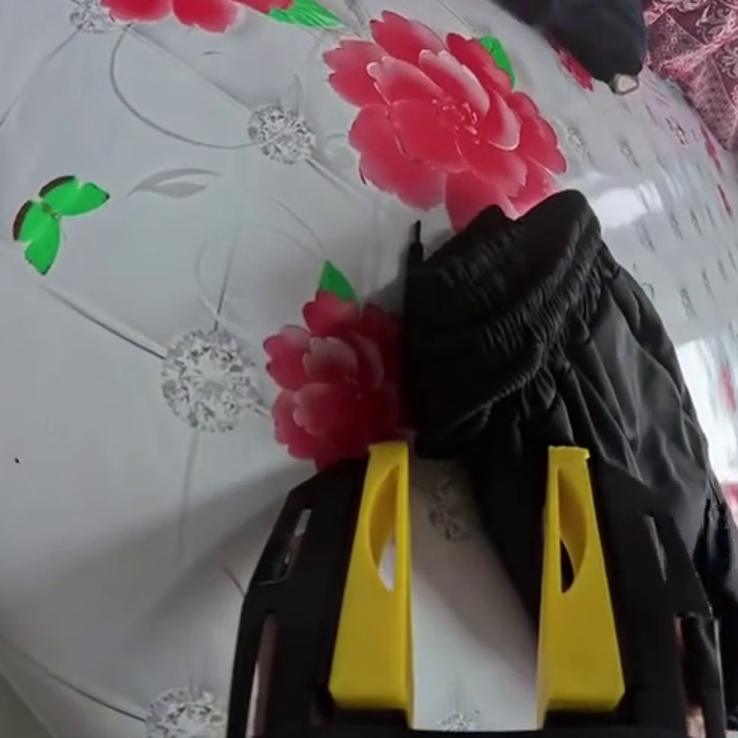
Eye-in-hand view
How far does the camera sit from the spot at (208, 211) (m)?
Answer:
0.154 metres
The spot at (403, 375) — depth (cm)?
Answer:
18.0 centimetres
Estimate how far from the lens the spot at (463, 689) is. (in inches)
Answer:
6.0 inches
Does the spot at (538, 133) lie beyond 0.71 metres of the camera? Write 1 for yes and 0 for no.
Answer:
0
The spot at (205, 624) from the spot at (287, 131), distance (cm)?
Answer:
19.4 centimetres
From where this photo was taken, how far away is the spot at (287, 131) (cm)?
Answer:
18.1 centimetres
